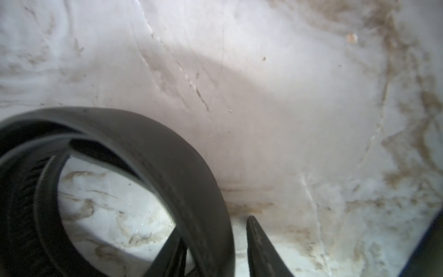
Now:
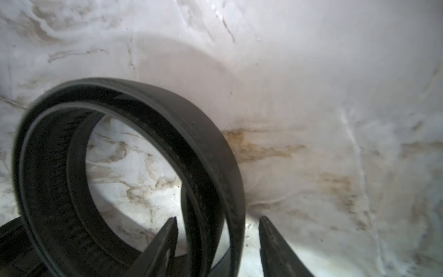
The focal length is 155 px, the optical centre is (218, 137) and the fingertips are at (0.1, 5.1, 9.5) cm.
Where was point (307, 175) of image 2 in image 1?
[276, 227]
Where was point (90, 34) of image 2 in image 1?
[45, 86]
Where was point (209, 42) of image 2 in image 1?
[183, 109]
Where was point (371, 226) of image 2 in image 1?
[326, 265]
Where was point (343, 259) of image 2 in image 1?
out of view
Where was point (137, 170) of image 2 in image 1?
[107, 227]
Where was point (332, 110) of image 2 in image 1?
[294, 174]
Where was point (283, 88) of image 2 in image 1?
[254, 154]
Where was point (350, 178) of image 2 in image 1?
[310, 228]
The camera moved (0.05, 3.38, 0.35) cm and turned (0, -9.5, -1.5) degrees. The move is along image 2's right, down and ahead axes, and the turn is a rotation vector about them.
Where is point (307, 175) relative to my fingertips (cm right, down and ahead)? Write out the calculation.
Match in image 1: (276, 227)
Lens distortion: small
Corrected for the turn = (276, 227) rotated by (0, 9.5, 1.5) degrees = (305, 236)
Disparity in y = 236 − 175 = 61 px
Pixels from centre = 236 − 137 = 99 px
Depth = (focal length × move down − pixels from centre × move ahead) ÷ disparity = (155 × 3.38 − 99 × 0.35) ÷ 61 = (523.9 − 34.65) ÷ 61 = 489.25 ÷ 61 = 8.0 cm
Right of the camera ≈ 4.7 cm
Down from the camera ≈ 1.8 cm
Offset = (right, down, depth) − fingertips = (4.7, 1.8, 8.0) − (0.1, 5.1, 9.5) = (4.6, -3.3, -1.5) cm
Between the fingers? no
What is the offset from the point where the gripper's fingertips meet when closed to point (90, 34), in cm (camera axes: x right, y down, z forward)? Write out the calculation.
Match in image 1: (45, 86)
Lens distortion: small
Corrected for the turn = (45, 86) rotated by (0, 9.5, 1.5) degrees = (95, 90)
Disparity in y = 90 − 34 = 56 px
Pixels from centre = 90 − 137 = -47 px
Depth = (focal length × move down − pixels from centre × move ahead) ÷ disparity = (155 × 3.38 − (-47) × 0.35) ÷ 56 = (523.9 − (-16.45)) ÷ 56 = 540.35 ÷ 56 = 9.6 cm
Right of the camera ≈ -8.0 cm
Down from the camera ≈ -6.0 cm
Offset = (right, down, depth) − fingertips = (-8.0, -6.0, 9.6) − (0.1, 5.1, 9.5) = (-8.1, -11.1, 0.1) cm
Between the fingers? no
